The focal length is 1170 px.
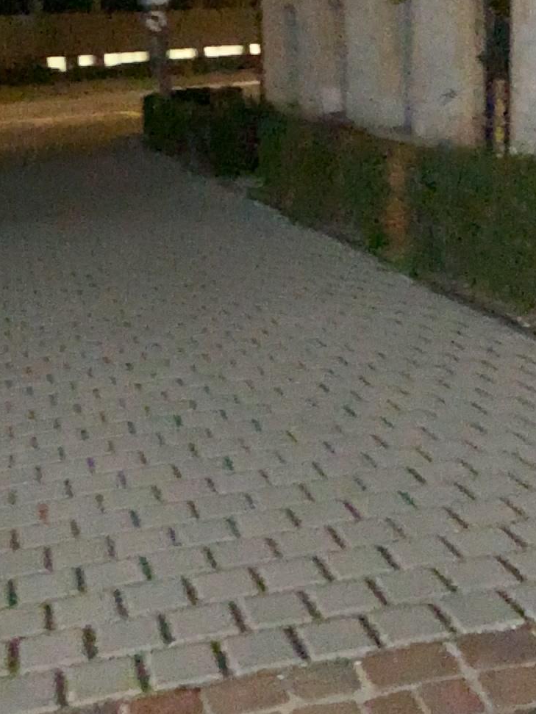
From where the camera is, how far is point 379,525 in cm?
367

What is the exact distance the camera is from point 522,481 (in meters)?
3.92

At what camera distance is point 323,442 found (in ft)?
14.6

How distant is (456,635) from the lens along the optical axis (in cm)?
301

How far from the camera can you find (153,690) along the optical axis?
286 centimetres

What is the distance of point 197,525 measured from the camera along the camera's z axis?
3.78 meters

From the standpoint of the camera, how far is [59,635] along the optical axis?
10.3 ft
